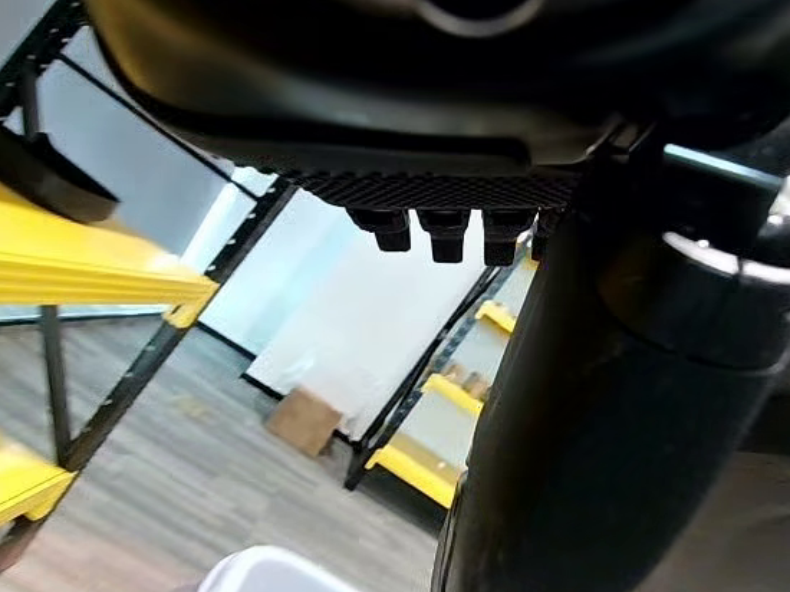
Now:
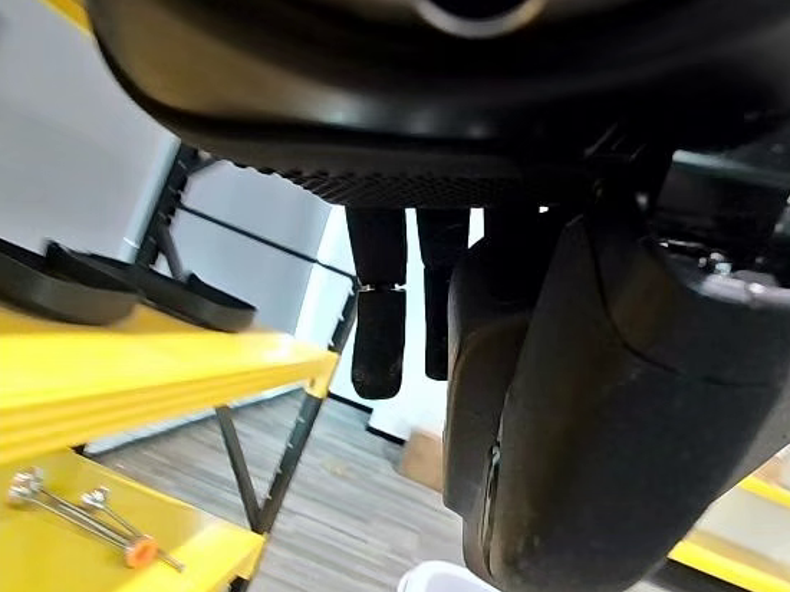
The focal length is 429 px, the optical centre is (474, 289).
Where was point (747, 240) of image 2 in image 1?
on the gripper
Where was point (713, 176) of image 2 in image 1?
on the gripper
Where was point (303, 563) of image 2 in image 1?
[121, 510]
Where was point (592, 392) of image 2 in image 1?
on the gripper
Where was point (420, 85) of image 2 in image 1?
on the gripper
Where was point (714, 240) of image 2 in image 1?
on the gripper
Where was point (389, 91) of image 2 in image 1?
on the gripper
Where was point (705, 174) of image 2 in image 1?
on the gripper
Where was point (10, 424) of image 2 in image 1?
out of view
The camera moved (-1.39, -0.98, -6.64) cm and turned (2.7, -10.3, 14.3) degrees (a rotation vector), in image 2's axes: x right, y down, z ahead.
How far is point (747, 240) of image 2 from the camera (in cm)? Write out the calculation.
In image 1: it moves with the camera, so can't triangulate
Depth ≈ 6.1 cm
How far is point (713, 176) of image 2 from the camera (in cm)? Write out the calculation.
In image 1: it moves with the camera, so can't triangulate
Depth ≈ 5.6 cm
